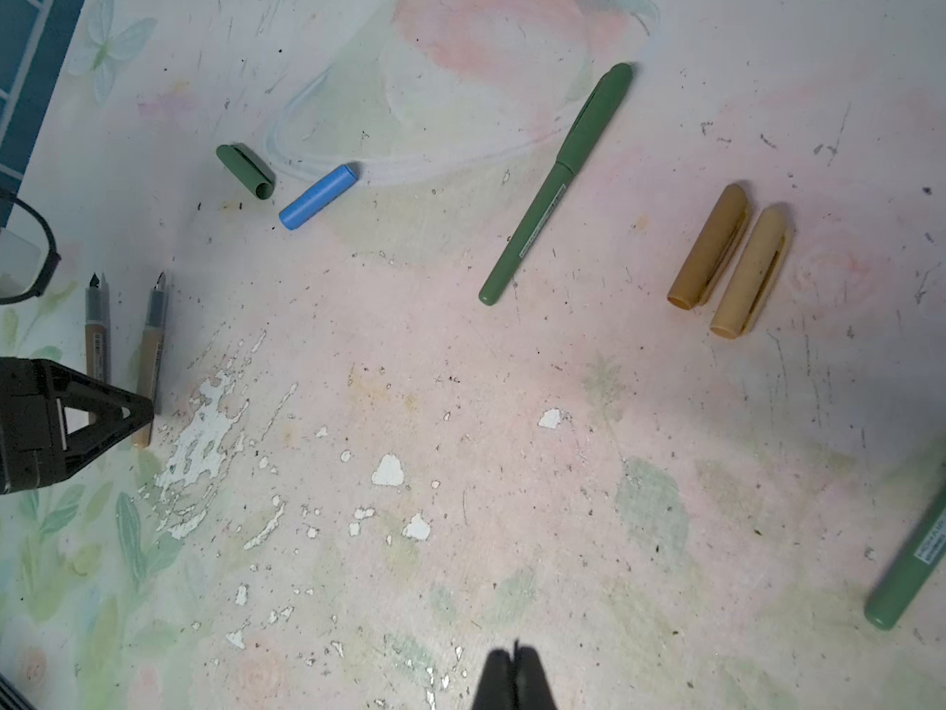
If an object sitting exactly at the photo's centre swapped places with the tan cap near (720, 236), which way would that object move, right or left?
right

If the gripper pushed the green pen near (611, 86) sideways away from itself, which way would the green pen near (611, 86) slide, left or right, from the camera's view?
right

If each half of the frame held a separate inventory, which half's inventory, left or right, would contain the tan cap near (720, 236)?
right

